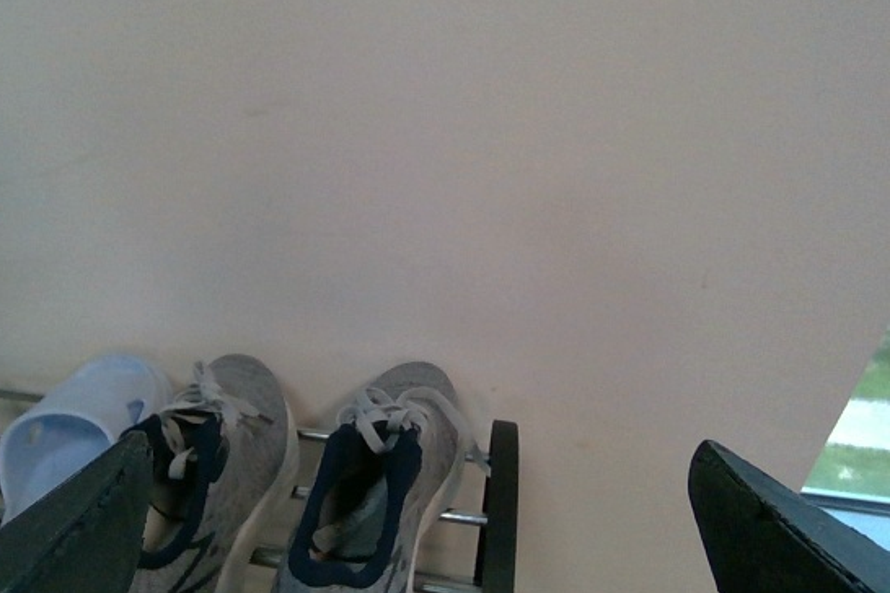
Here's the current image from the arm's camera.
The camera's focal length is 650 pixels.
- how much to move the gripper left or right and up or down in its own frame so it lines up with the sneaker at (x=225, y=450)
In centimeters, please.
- The gripper should go 9.4 cm left and 19.7 cm down.
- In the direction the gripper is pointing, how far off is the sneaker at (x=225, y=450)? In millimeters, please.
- 217 mm from the fingertips.
